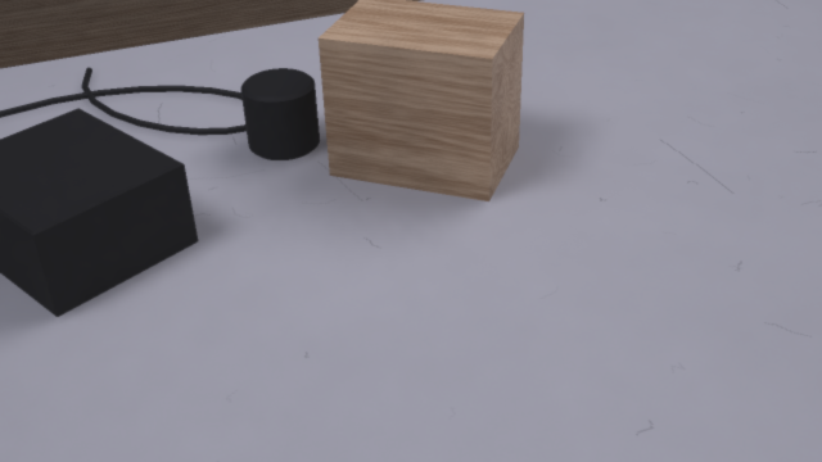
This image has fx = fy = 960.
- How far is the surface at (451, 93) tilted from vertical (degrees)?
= 0
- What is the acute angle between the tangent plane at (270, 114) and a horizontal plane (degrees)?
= 90
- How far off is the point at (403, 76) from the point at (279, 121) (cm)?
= 6.2
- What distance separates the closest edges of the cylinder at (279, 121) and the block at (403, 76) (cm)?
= 1.4
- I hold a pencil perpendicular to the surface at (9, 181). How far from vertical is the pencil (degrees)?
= 0
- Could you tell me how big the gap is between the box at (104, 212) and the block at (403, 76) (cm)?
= 6.3
